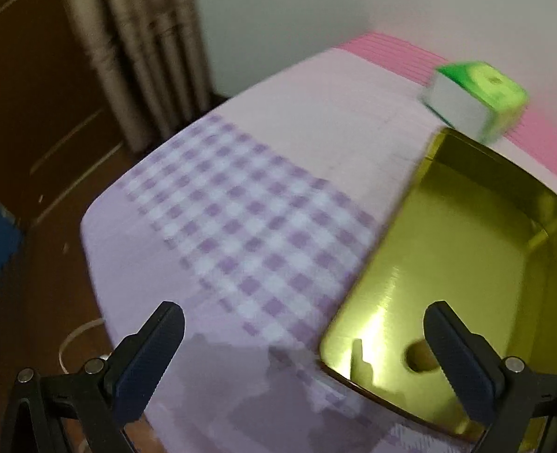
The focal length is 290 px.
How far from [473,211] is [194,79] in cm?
104.6

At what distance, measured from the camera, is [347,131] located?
0.954ft

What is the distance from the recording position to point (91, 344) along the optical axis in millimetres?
680

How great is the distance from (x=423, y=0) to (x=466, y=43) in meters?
0.108

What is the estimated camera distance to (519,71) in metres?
0.298

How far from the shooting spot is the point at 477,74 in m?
0.255

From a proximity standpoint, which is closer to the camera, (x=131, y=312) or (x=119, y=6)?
(x=131, y=312)

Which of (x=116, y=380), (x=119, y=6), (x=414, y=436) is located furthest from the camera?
(x=119, y=6)

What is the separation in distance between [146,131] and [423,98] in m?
0.983

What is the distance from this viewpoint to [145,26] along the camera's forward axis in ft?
2.227

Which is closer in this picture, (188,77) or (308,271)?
(308,271)

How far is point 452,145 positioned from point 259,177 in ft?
0.623

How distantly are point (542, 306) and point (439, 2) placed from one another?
1.602 ft

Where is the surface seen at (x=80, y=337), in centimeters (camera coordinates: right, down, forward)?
(-62.1, 34.3, 68.9)

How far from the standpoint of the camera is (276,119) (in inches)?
12.07

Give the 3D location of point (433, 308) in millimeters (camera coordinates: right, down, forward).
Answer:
(58, 31, 94)

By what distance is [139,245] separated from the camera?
0.768ft

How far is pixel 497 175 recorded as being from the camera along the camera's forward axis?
0.721 ft

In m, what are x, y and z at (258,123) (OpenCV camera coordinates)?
(-0.023, -0.113, 0.305)

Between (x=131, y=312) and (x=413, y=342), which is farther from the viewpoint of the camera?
(x=131, y=312)

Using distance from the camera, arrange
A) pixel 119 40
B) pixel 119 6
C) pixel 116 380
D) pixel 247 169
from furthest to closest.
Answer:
pixel 119 40
pixel 119 6
pixel 247 169
pixel 116 380

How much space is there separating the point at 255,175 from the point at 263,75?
0.690m

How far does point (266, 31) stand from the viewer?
0.663 metres
